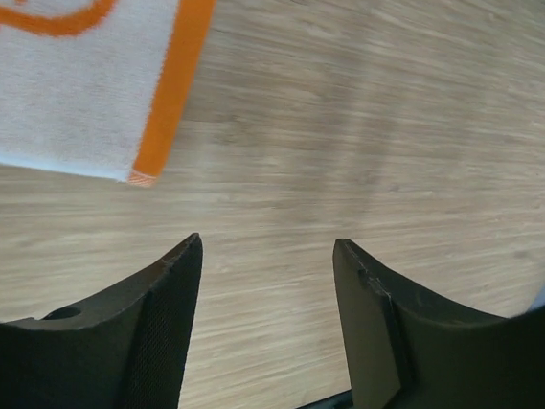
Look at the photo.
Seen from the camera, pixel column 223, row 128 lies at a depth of 0.19 metres.
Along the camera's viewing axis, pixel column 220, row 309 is 0.26 metres out.
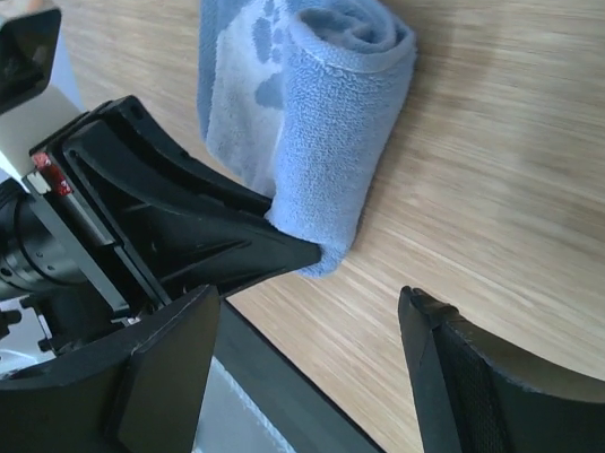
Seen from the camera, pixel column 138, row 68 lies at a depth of 0.41 metres.
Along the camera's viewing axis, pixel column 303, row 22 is 0.16 metres out.
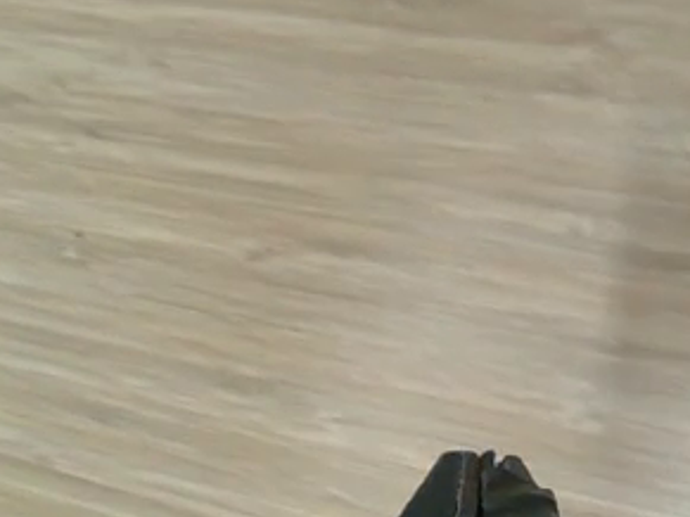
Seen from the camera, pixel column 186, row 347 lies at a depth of 0.30 metres.
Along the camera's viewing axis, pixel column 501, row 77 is 0.24 metres out.
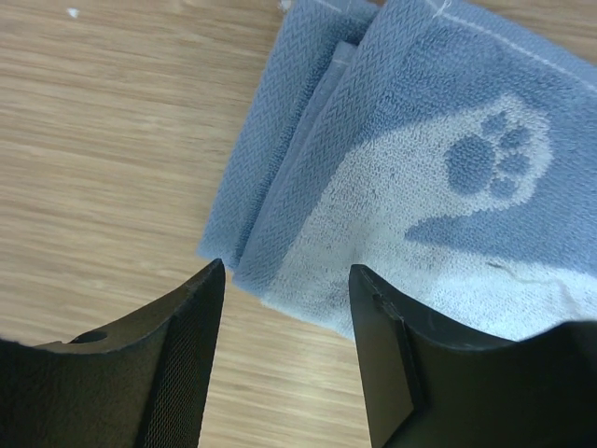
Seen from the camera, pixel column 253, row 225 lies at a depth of 0.15 metres.
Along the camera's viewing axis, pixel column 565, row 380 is 0.04 metres out.
